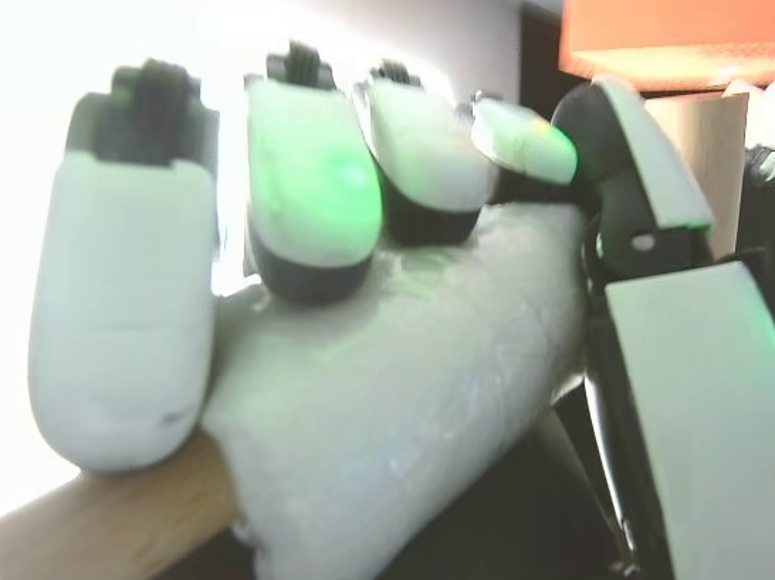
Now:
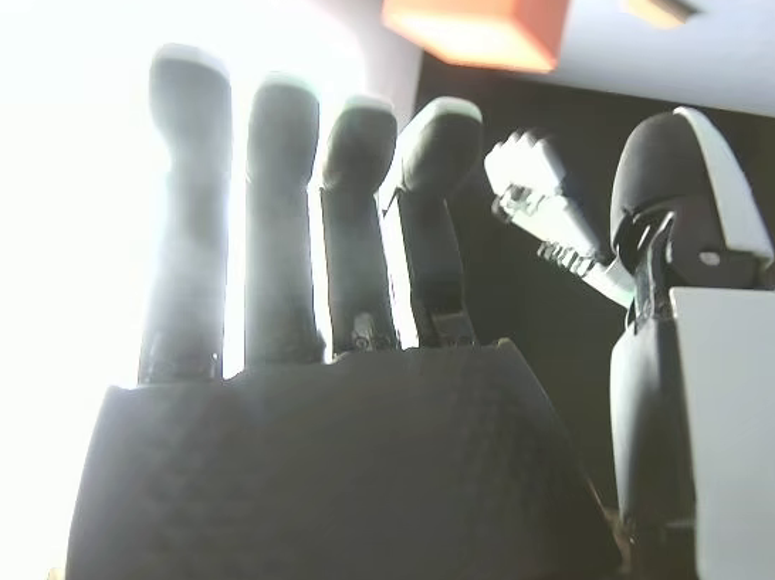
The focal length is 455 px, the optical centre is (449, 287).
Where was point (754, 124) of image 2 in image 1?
out of view
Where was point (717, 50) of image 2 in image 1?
out of view
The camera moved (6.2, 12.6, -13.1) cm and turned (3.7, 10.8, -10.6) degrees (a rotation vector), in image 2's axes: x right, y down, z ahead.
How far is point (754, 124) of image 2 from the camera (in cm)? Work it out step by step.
Same point in image 1: out of view, so can't triangulate
Depth ≈ 63.8 cm
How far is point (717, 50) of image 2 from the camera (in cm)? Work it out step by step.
Same point in image 1: out of view, so can't triangulate
Depth ≈ 44.9 cm
